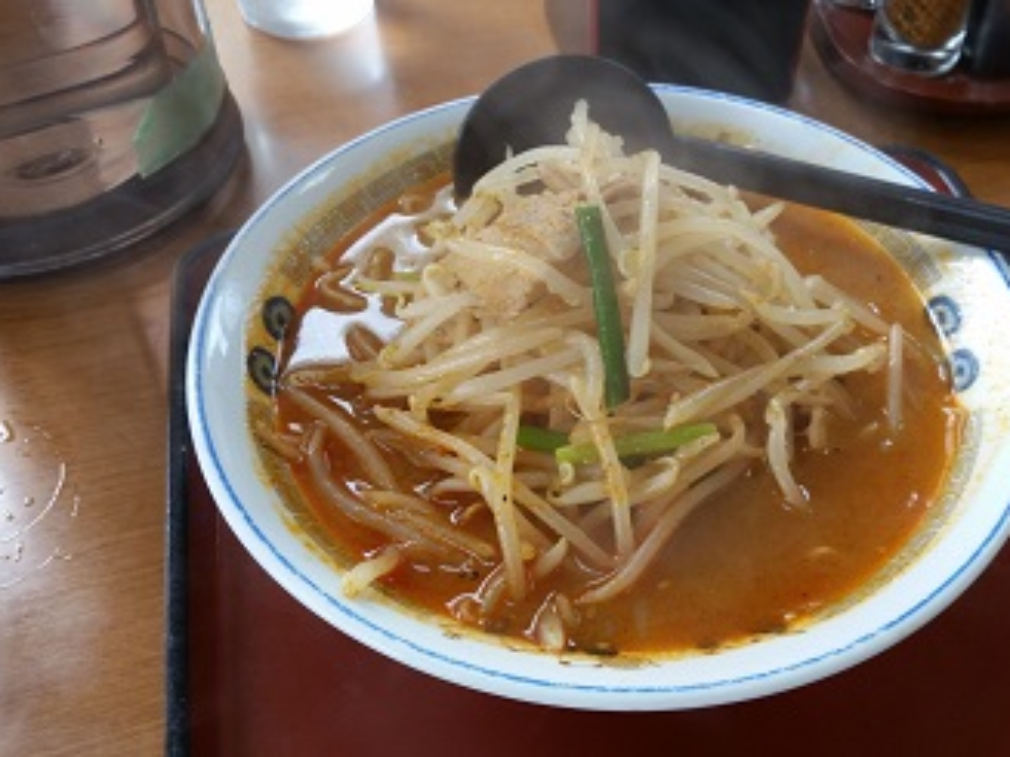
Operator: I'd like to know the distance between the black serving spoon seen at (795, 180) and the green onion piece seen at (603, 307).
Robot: 78 mm
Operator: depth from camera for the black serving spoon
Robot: 460 mm
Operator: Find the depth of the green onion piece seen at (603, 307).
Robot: 414 mm
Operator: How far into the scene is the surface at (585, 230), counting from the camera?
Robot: 418 mm
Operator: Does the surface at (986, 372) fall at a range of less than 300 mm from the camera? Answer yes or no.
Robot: no
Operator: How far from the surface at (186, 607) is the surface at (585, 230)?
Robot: 132 mm
